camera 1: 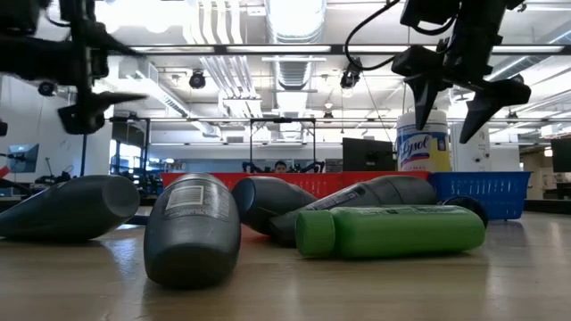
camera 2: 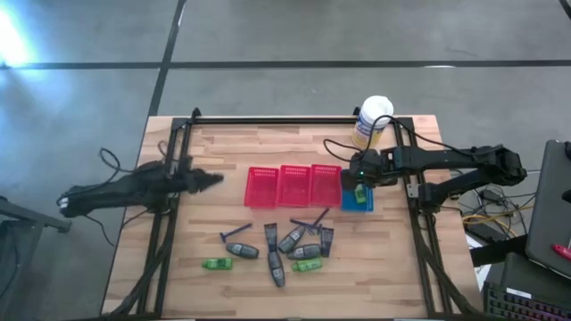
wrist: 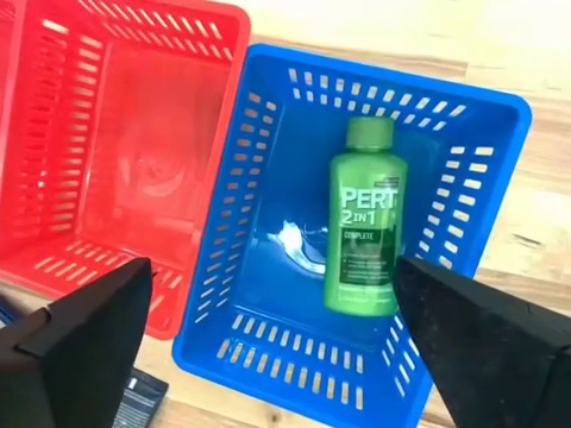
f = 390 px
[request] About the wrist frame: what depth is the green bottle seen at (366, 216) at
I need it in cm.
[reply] 18.6 cm
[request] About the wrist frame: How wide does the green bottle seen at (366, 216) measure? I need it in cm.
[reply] 3.5 cm
